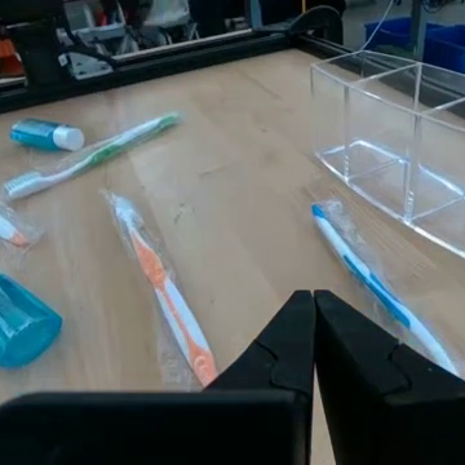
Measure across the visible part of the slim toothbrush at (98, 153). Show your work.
True size ≈ 18.7 cm
Endpoints: (3, 194), (178, 120)
Apparent size = √((178 - 3)² + (194 - 120)²) = 190 px
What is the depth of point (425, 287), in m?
0.236
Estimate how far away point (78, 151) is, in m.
0.412
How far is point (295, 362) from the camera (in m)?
0.067
